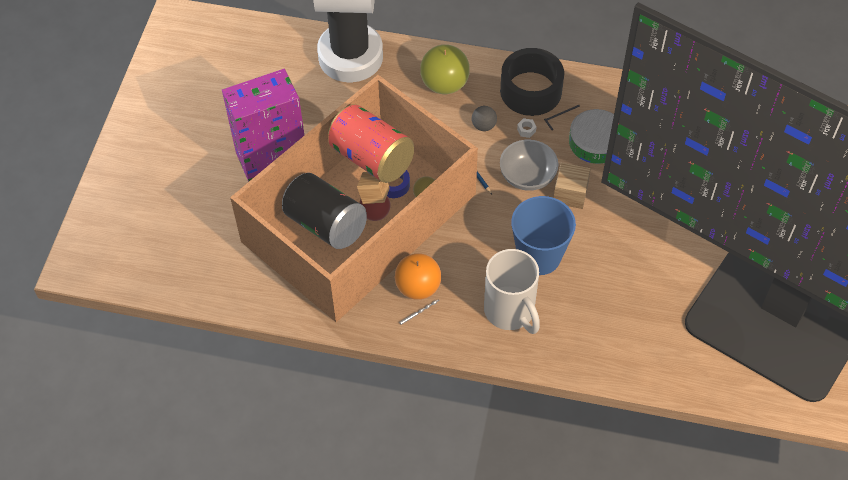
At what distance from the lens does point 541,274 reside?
1.907 meters

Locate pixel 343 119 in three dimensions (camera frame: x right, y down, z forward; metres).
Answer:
(-0.116, -0.173, 1.877)

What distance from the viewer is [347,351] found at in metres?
1.858

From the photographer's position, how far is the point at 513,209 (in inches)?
77.58

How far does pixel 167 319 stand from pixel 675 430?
1.159 metres

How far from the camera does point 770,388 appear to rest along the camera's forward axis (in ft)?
5.944

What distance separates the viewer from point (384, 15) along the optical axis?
10.460 ft

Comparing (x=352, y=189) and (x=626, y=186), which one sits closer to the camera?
(x=626, y=186)

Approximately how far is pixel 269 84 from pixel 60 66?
4.551 ft

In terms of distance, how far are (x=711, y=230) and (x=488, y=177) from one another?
0.375 meters

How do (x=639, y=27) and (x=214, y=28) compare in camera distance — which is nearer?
(x=639, y=27)

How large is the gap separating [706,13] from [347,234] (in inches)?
63.57

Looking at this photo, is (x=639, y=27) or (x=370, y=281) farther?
(x=370, y=281)

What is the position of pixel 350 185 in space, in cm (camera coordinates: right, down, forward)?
(-11.2, -8.3, 199.2)

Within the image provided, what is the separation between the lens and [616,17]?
3179mm

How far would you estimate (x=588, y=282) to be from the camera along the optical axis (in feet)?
6.243

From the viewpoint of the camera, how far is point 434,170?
2.006 m
